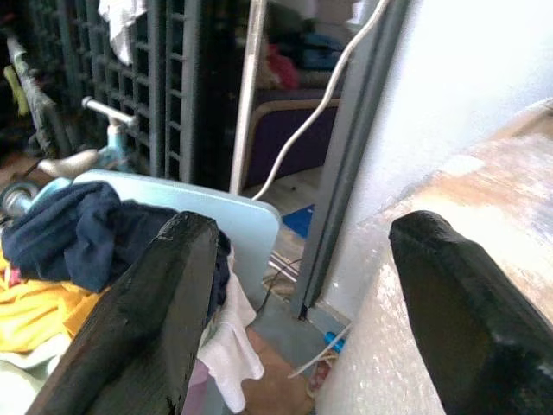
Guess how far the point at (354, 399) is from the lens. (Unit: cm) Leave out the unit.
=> 35.7
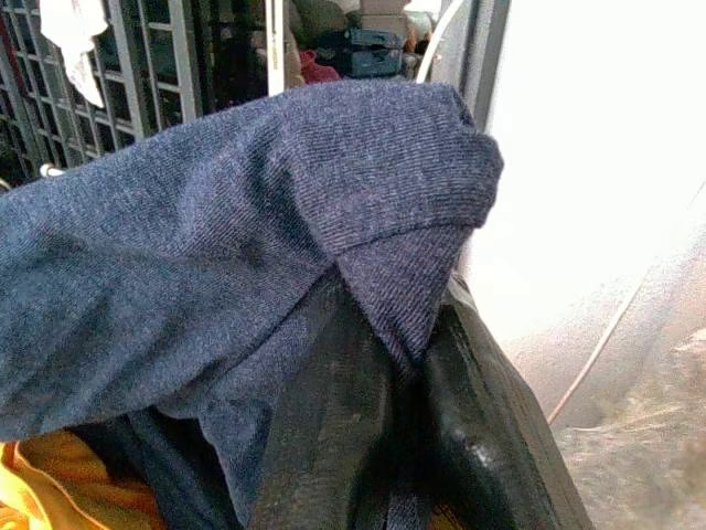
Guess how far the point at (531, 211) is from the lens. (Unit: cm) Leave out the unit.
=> 65.8
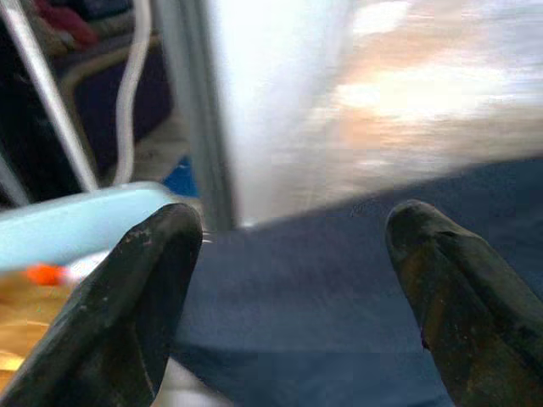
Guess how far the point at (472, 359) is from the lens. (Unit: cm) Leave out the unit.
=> 6.6
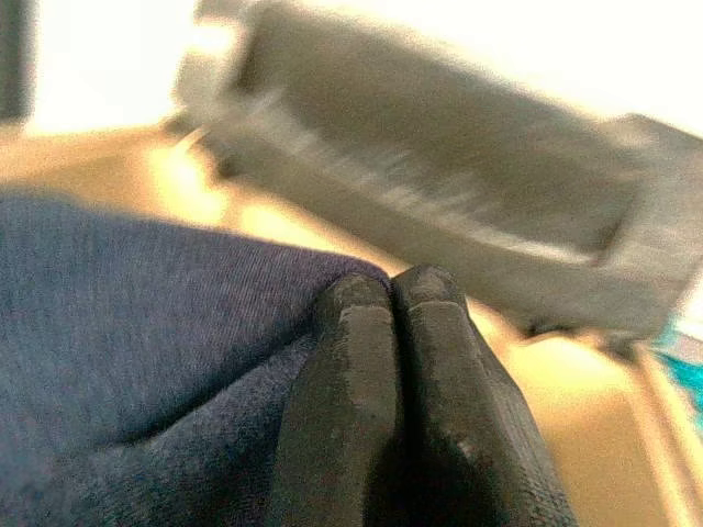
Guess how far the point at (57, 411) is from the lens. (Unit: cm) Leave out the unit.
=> 8.2
